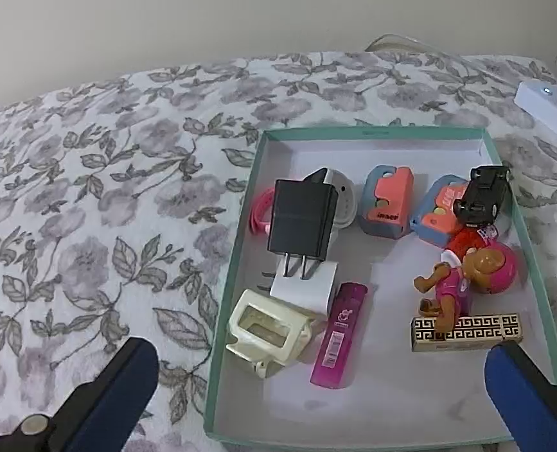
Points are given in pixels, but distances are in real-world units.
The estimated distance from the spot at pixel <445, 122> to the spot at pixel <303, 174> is 18.3 centimeters.
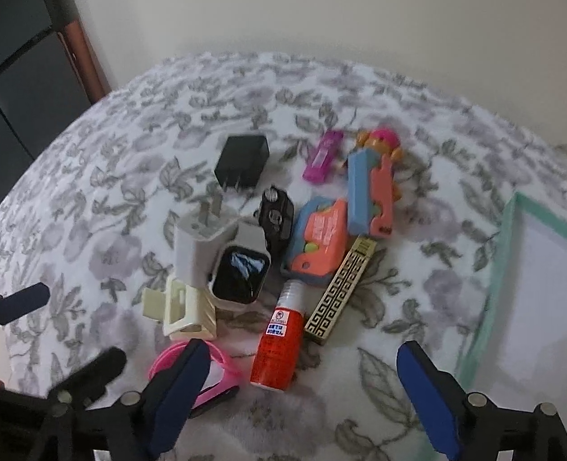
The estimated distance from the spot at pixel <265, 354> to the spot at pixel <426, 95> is 41.1 centimeters.
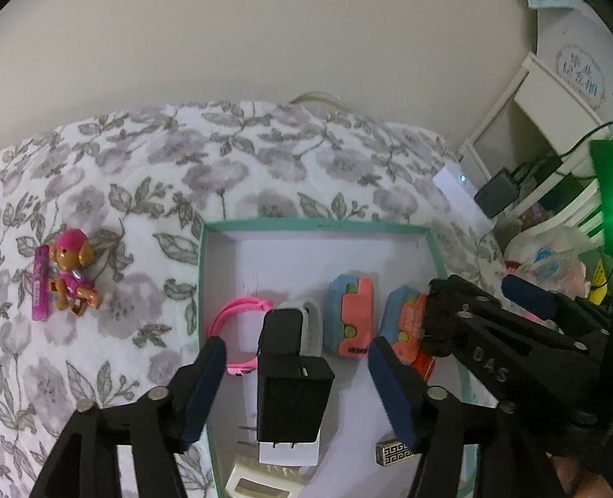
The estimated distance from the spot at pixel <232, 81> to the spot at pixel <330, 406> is 43.7 centimeters.
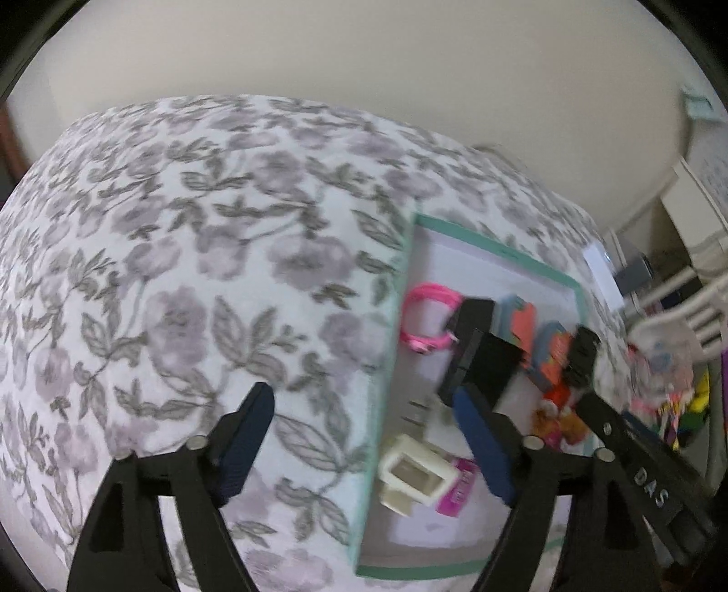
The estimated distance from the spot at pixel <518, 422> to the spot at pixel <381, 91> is 48.5 centimeters.
